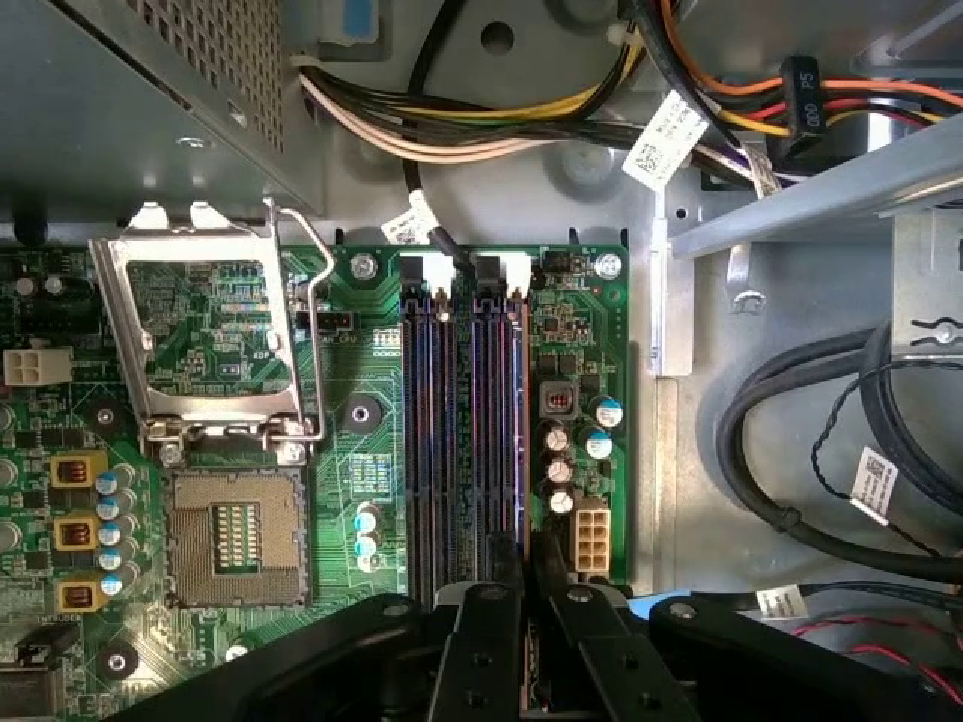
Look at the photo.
Suppose I flip the picture like a mirror. Where does the ram land relative to the processor socket: left or right?
left
If I put my fingers on the right side of the ram, from the camera's view, are they between the ram and the processor socket?
no
